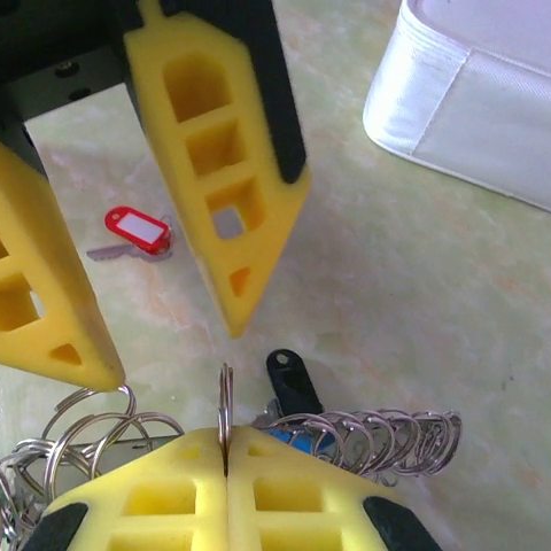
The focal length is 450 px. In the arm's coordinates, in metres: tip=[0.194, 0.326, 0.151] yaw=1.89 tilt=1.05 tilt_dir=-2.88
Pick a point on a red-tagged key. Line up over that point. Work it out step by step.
Red-tagged key: pixel (136, 230)
Spot straight below the gripper: (198, 526)
Offset right in the image ≈ -0.042 m
Offset up in the image ≈ 0.167 m
Image right, in the arm's axes = (cos(yaw), sin(yaw)) = (cos(1.89), sin(1.89)) = (-0.314, 0.949)
Image up, in the arm's axes = (-sin(yaw), cos(yaw)) = (-0.949, -0.314)
Move = offset right × image right + offset up × image up = -0.042 × (-0.314, 0.949) + 0.167 × (-0.949, -0.314) = (-0.145, -0.092) m
New position = tip + move = (0.194, 0.326) + (-0.145, -0.092) = (0.049, 0.234) m
Length of the move = √((-0.145)² + (-0.092)²) = 0.172 m
Lined up already (within 0.02 m)? 0.172 ≥ 0.02, so no
